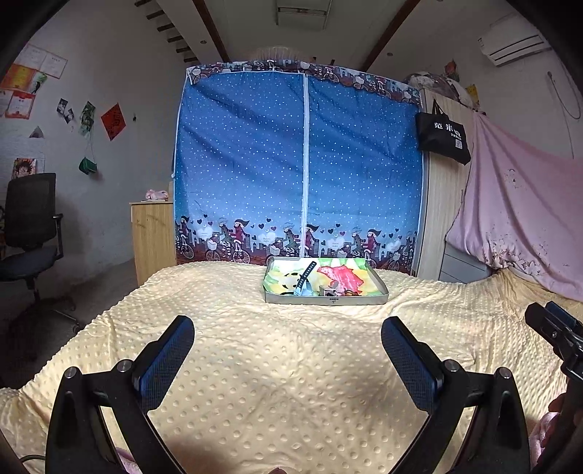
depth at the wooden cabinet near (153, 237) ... 56.4 inches
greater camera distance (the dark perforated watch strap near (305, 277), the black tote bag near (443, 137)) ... the black tote bag
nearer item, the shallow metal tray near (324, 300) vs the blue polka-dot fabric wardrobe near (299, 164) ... the shallow metal tray
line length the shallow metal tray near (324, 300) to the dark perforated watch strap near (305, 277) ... 3.2 inches
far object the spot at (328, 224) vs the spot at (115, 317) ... the spot at (328, 224)
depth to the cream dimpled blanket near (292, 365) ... 14.2 inches
